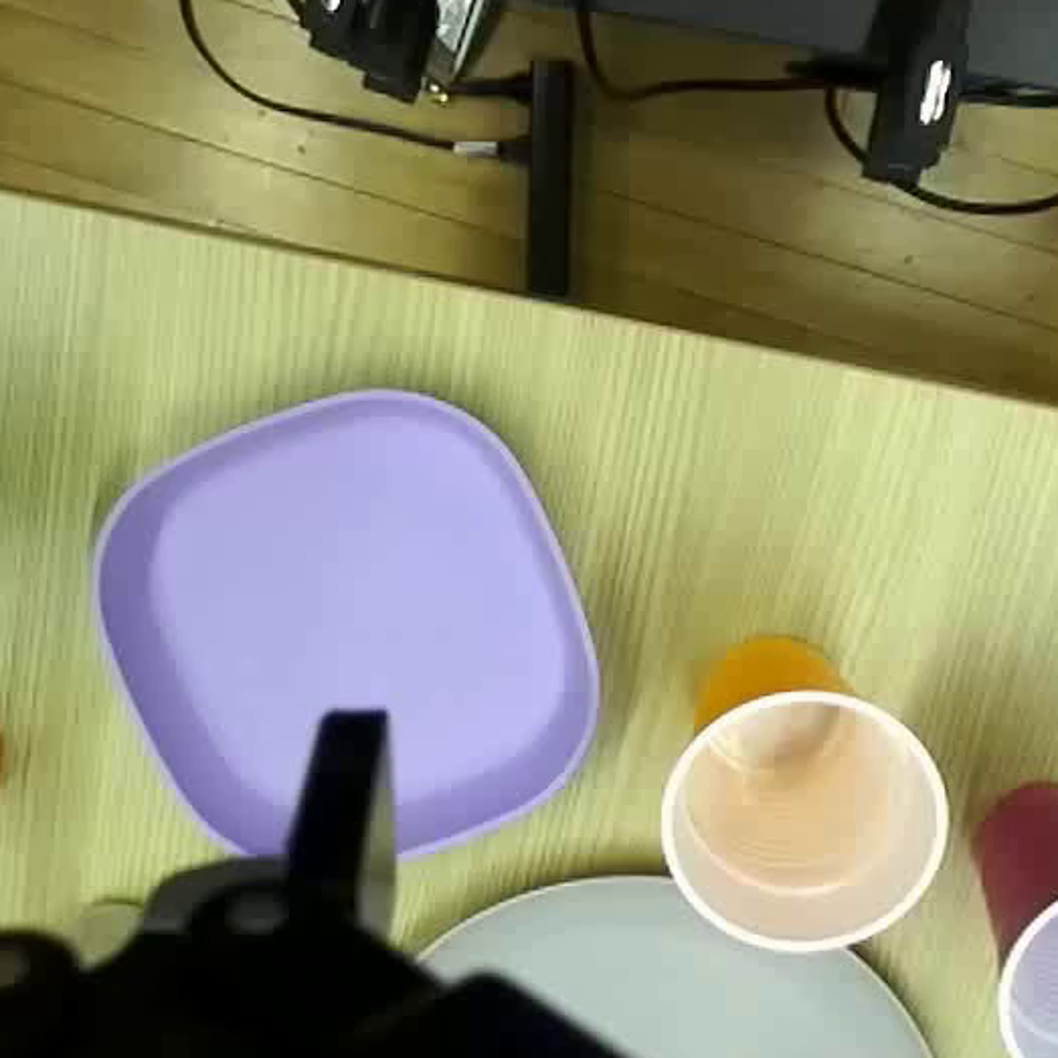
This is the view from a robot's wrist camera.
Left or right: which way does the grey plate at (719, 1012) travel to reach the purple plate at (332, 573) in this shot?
left
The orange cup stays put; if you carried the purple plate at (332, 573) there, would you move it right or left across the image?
right
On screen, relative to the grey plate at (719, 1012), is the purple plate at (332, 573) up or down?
up
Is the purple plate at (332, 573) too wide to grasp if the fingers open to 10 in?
no
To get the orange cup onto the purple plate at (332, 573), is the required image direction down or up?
up
